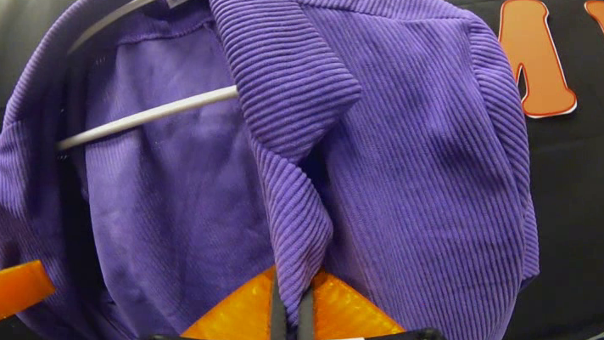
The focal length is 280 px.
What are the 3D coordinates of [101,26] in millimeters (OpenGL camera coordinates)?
(-142, 112, -128)

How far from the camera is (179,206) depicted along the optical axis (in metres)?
0.15

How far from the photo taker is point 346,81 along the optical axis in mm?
112

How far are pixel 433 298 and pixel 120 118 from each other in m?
0.22

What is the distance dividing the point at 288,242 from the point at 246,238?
0.186 feet

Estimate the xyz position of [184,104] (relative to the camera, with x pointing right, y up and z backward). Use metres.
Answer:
(-0.067, 0.041, -0.141)

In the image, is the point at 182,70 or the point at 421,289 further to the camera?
the point at 182,70

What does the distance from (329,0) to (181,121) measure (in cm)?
12.0

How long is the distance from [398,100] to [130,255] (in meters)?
0.19

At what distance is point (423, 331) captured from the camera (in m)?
0.07

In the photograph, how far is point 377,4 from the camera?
0.427 feet

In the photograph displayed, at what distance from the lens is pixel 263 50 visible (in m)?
0.11

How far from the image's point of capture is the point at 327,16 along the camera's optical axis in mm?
128

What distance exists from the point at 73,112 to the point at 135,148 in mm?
64

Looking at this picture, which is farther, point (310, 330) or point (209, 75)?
point (209, 75)

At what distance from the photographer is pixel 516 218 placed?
109 mm

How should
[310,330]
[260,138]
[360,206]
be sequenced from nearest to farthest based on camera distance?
[310,330], [260,138], [360,206]

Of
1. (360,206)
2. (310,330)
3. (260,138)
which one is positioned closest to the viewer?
(310,330)

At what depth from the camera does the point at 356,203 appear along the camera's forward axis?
0.444 feet

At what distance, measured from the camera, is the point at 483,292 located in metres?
0.11

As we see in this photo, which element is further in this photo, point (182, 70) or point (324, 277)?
point (182, 70)

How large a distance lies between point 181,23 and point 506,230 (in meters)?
0.25

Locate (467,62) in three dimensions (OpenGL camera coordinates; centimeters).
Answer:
(9.2, 6.4, -11.9)
